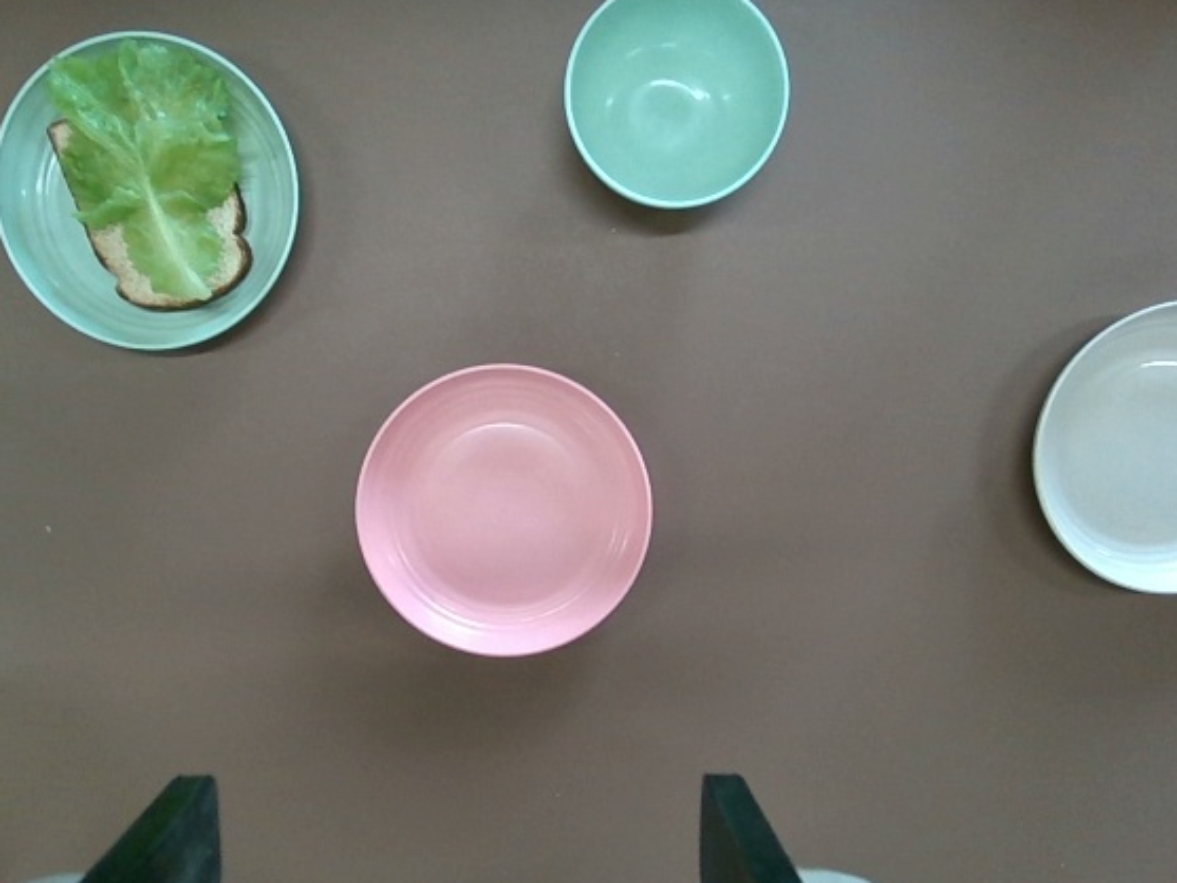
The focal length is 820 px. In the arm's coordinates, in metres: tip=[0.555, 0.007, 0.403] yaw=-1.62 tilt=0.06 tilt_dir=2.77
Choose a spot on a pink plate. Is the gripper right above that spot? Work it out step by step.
Pink plate: at (503, 497)
Spot straight below the gripper: (510, 488)
Offset right in the image ≈ -0.005 m
Offset up in the image ≈ -0.007 m
Image right, in the arm's axes = (cos(yaw), sin(yaw)) = (cos(-1.62), sin(-1.62)) = (-0.049, -0.999)
Image up, in the arm's axes = (-sin(yaw), cos(yaw)) = (0.999, -0.049)
Move = offset right × image right + offset up × image up = -0.005 × (-0.049, -0.999) + (-0.007) × (0.999, -0.049) = (-0.007, 0.005) m
New position = tip + move = (0.555, 0.007) + (-0.007, 0.005) = (0.548, 0.012) m
Length of the move = √((-0.007)² + 0.005²) = 0.009 m
Lined up (within 0.02 m)? 0.009 < 0.02, so yes
